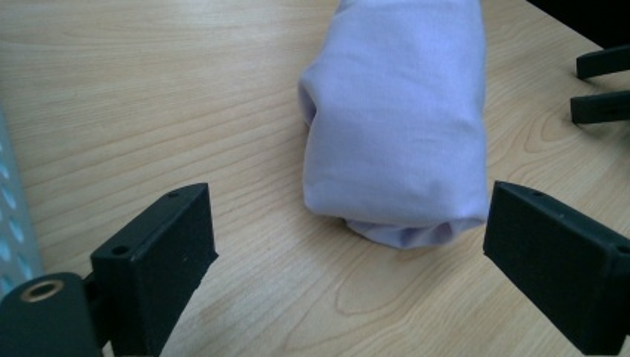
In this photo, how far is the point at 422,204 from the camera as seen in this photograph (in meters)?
0.125

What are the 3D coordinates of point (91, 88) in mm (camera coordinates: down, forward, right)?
(-51, 183, -127)

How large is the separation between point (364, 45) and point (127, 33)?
0.576 ft

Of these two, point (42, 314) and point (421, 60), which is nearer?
point (42, 314)

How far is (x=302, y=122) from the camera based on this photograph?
0.673 feet

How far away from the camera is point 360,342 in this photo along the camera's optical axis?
0.135m

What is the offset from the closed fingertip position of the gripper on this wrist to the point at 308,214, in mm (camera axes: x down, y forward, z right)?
(12, 54, -13)

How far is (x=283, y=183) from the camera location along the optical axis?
0.174m

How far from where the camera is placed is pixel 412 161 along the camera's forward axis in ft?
0.413

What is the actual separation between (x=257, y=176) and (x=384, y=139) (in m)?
0.074

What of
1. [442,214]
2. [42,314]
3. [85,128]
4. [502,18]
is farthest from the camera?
[502,18]

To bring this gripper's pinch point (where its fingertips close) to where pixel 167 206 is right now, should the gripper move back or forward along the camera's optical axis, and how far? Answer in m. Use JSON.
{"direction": "back", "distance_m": 0.033}

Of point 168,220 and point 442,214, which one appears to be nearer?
point 168,220

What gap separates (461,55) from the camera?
5.11 inches

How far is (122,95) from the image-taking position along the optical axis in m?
0.185

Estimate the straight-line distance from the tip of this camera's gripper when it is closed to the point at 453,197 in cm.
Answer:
4.4

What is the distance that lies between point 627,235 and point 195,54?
315mm

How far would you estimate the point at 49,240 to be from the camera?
131mm

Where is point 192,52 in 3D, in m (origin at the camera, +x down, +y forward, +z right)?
(-0.086, 0.221, -0.084)

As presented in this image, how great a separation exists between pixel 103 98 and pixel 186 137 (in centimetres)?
5.4

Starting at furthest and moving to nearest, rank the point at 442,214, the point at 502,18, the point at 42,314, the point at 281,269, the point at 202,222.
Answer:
1. the point at 502,18
2. the point at 281,269
3. the point at 442,214
4. the point at 202,222
5. the point at 42,314

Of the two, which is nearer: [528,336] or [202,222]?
[202,222]

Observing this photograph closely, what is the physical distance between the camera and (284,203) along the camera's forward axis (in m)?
0.167

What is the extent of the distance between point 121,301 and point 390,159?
10.0cm

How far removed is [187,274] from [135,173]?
9.9cm

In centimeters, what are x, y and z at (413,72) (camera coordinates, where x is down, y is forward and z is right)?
(-4.2, 12.9, 4.0)

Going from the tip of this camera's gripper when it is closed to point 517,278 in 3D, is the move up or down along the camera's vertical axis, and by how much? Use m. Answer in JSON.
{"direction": "down", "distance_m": 0.020}
